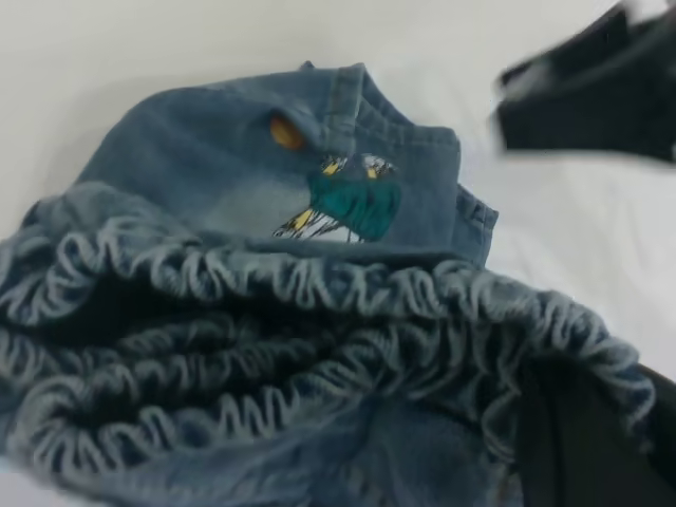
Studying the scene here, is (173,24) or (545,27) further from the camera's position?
(545,27)

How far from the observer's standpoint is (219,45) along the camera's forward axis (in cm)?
44.0

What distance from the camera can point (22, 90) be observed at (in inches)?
14.65

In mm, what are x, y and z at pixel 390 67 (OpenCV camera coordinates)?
(35, -152, 507)

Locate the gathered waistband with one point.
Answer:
(317,349)

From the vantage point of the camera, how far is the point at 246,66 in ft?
1.460

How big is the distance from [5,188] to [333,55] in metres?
0.245

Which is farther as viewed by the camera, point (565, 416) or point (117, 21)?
point (117, 21)

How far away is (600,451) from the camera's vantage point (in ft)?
0.307

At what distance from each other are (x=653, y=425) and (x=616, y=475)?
0.019 m

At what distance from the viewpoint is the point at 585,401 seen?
0.356 ft

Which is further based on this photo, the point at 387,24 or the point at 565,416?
the point at 387,24

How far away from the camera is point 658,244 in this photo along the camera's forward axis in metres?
0.603

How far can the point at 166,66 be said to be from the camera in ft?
1.370

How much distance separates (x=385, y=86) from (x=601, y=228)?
9.22 inches

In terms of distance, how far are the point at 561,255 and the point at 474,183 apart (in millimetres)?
99

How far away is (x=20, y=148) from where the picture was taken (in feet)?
1.192

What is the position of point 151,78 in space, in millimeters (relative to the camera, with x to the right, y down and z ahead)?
(-122, -115, 411)
